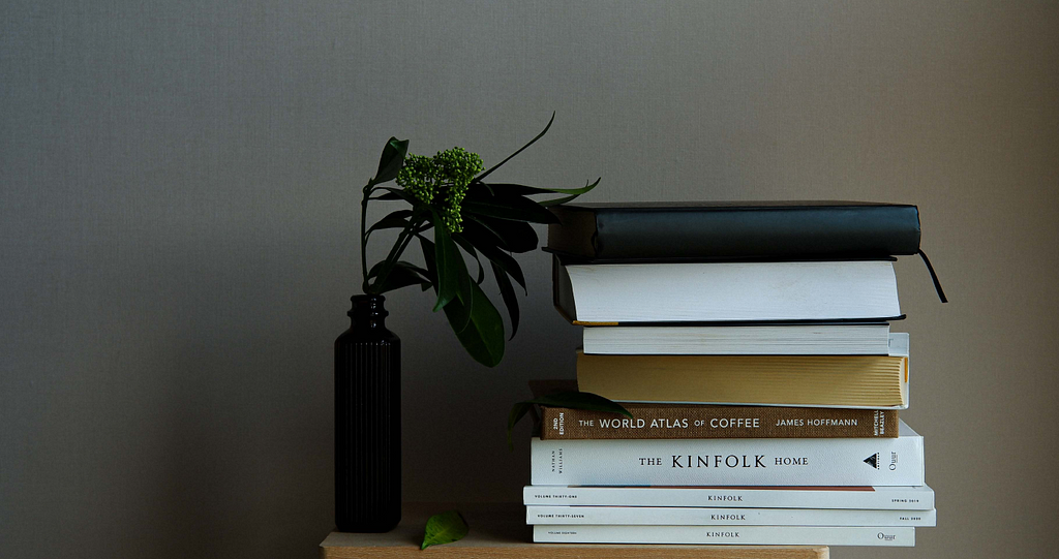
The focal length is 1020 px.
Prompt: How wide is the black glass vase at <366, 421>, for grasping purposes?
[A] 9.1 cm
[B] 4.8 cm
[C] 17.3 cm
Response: [B]

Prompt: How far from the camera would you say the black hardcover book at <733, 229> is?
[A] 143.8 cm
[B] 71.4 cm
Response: [B]

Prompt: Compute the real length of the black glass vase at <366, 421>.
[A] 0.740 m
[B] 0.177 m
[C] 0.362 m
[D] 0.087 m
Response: [B]

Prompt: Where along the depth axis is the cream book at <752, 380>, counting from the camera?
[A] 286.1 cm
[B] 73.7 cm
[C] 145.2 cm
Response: [B]

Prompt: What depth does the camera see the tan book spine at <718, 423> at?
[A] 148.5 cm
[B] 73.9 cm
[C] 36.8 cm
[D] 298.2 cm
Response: [B]

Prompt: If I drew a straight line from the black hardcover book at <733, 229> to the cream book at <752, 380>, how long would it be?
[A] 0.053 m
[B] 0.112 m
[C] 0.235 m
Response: [B]

